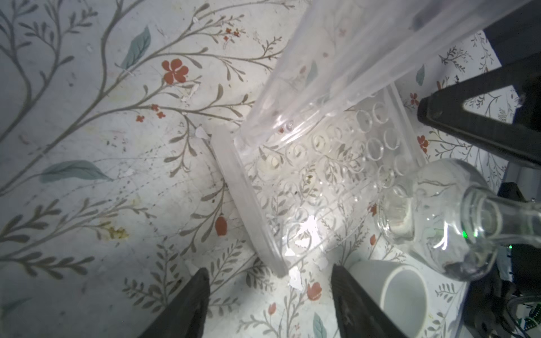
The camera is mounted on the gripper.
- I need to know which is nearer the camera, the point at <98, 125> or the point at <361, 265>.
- The point at <98, 125>
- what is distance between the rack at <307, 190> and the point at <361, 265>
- 2.6 inches
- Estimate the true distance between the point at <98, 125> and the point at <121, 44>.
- 1.8 inches
